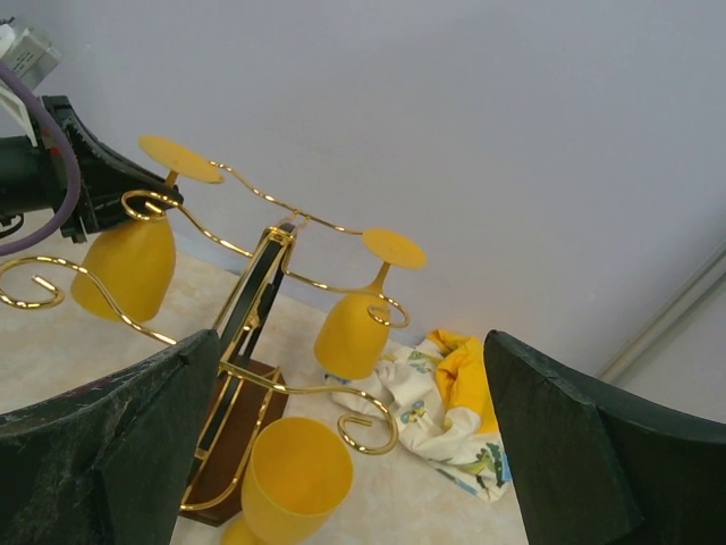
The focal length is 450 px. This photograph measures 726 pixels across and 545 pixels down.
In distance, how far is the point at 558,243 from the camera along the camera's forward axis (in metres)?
0.660

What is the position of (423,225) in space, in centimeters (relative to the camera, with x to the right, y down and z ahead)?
(9.3, -7.8, 68.4)

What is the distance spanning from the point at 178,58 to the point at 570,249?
629 millimetres

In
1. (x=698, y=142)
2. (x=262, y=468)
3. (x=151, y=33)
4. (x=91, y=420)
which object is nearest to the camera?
(x=91, y=420)

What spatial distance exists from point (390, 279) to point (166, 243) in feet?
1.309

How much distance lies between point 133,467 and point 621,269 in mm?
721

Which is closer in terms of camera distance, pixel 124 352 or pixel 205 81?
pixel 124 352

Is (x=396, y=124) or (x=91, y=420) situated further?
(x=396, y=124)

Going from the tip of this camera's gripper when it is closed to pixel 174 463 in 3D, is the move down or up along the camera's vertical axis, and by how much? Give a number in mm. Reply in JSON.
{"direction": "down", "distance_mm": 27}

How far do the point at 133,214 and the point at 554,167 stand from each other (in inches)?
20.47

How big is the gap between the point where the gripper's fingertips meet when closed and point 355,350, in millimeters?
370

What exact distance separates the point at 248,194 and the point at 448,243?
0.326 meters

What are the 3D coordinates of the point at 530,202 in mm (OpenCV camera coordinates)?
(240, -105, 636)

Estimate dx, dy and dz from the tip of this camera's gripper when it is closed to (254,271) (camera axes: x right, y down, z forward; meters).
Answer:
(-0.074, -0.023, 0.169)

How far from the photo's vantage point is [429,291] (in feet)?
2.433

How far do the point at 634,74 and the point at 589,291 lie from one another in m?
0.312

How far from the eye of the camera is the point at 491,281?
0.711m

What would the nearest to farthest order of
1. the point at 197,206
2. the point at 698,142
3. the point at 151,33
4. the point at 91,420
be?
the point at 91,420, the point at 698,142, the point at 151,33, the point at 197,206

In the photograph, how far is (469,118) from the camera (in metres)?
0.592

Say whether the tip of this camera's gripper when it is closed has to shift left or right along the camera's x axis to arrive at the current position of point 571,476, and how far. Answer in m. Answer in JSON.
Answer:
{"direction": "right", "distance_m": 0.046}

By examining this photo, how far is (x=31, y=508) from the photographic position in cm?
6.4

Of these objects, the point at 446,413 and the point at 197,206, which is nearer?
the point at 446,413

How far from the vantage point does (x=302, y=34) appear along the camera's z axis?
0.574 metres

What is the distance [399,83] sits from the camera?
58.4cm

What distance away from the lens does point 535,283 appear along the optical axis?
70.0 centimetres

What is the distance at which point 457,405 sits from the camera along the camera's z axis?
578 mm

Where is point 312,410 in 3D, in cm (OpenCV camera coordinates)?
(-6.7, 17.9, 59.2)
